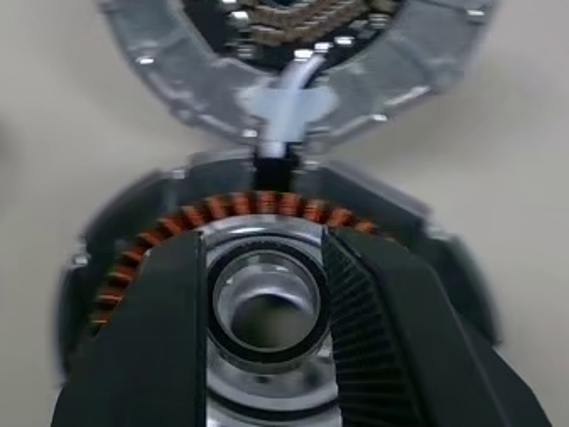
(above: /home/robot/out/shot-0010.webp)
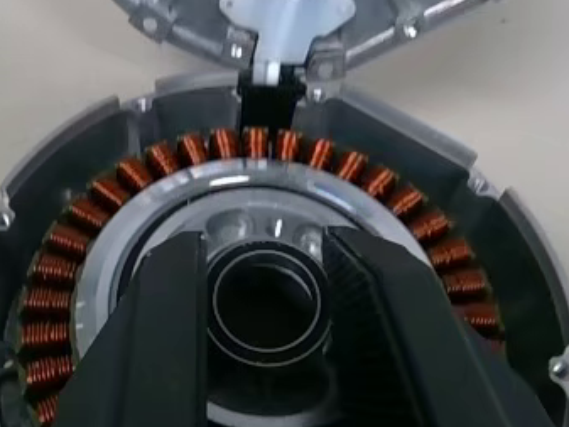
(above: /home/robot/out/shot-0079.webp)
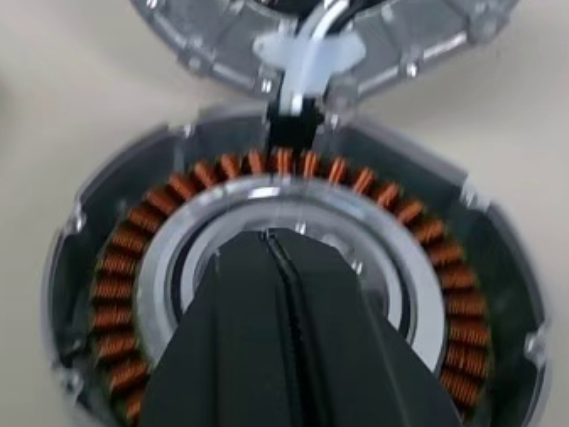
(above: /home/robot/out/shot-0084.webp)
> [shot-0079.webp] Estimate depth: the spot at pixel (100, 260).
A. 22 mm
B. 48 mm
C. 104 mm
C. 104 mm
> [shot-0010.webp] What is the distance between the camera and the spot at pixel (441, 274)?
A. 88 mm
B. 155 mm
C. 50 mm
B. 155 mm
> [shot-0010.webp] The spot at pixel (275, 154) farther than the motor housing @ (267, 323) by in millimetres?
22 mm
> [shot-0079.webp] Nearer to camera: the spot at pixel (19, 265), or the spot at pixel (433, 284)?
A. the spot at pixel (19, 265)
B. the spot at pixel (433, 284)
B. the spot at pixel (433, 284)
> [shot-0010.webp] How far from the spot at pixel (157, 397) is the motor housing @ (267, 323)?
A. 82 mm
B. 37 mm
A. 82 mm
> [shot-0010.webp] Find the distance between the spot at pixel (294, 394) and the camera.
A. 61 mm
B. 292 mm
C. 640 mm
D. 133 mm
D. 133 mm
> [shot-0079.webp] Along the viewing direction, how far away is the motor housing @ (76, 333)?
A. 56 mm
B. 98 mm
B. 98 mm
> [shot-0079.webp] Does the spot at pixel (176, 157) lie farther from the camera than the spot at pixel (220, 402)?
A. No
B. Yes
B. Yes
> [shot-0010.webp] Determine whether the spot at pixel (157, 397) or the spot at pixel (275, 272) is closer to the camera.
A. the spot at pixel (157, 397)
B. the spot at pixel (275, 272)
A. the spot at pixel (157, 397)
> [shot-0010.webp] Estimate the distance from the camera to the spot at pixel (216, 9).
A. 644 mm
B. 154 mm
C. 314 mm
B. 154 mm
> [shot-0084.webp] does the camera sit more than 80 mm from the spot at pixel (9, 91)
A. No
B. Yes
B. Yes
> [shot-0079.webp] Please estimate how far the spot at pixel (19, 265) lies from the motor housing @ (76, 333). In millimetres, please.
17 mm
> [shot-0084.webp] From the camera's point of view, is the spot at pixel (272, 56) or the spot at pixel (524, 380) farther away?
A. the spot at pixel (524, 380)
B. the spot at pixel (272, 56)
B. the spot at pixel (272, 56)
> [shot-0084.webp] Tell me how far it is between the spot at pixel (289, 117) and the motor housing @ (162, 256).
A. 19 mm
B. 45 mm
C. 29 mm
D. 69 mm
B. 45 mm
